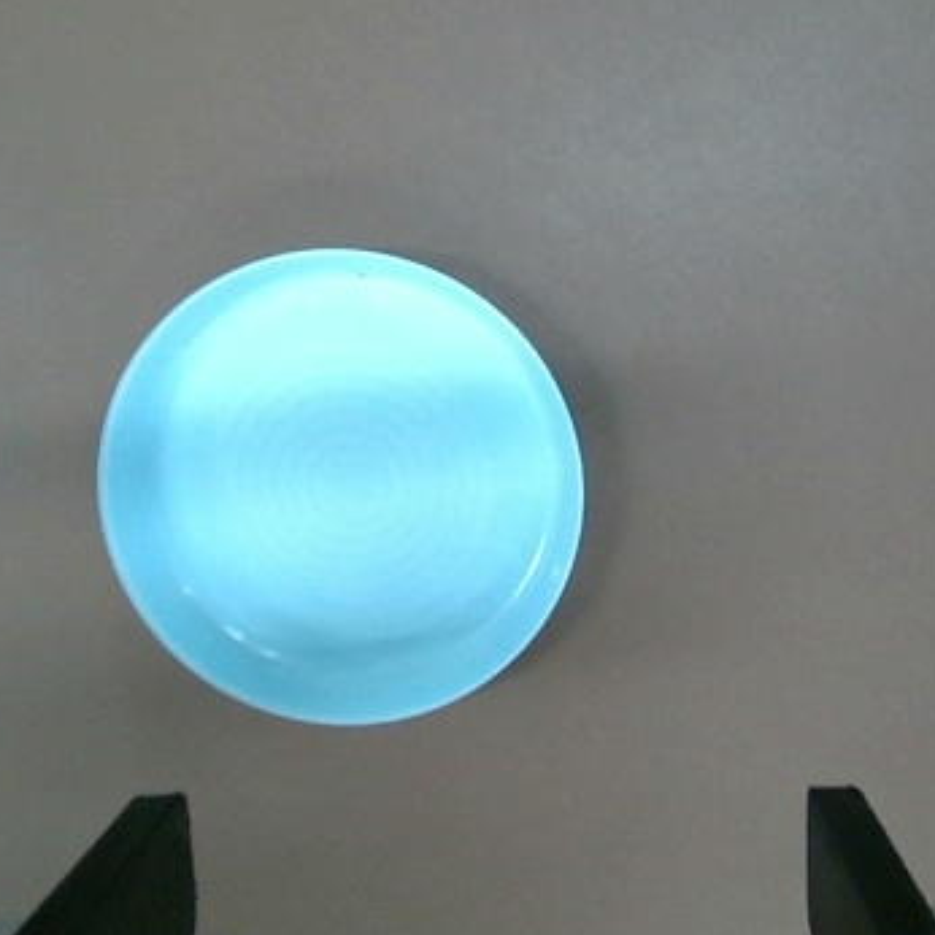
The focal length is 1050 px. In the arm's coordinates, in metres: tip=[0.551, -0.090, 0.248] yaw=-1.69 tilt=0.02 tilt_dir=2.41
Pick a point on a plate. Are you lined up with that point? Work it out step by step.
Plate: pixel (341, 490)
Going straight down, the gripper lands at: (544, 492)
Offset right in the picture: about -0.081 m
Offset up in the picture: about 0.001 m
Picture right, in the arm's axes = (cos(yaw), sin(yaw)) = (cos(-1.69), sin(-1.69)) = (-0.119, -0.993)
Picture up, in the arm's axes = (-sin(yaw), cos(yaw)) = (0.993, -0.119)
Move = offset right * picture right + offset up * picture up = -0.081 * (-0.119, -0.993) + 0.001 * (0.993, -0.119) = (0.011, 0.080) m
Target = tip + move = (0.551, -0.090) + (0.011, 0.080) = (0.562, -0.010) m
Length of the move = sqrt(0.011^2 + 0.080^2) = 0.081 m
Lined up (within 0.02 m)? 0.081 >= 0.02, so no
